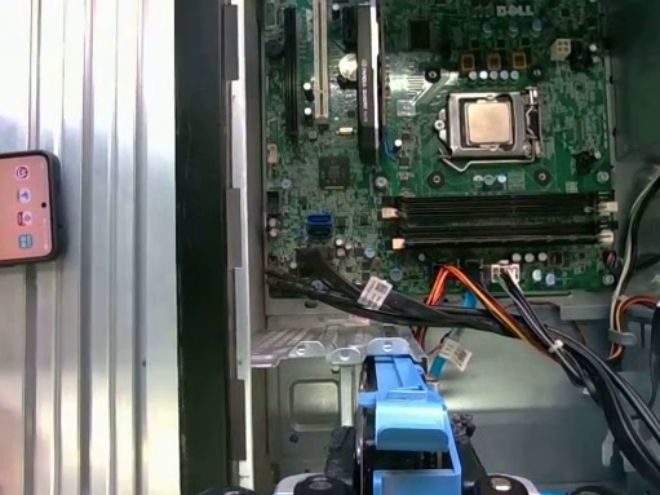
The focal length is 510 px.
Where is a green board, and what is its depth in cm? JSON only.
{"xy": [411, 171], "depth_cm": 36.1}
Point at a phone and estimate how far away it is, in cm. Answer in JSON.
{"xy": [4, 211], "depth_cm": 36.0}
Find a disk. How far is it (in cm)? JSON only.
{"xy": [404, 450], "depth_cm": 12.1}
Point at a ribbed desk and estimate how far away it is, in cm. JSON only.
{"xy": [101, 256], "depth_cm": 37.4}
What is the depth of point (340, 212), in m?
0.36
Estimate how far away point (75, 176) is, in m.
0.38
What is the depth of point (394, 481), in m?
0.12
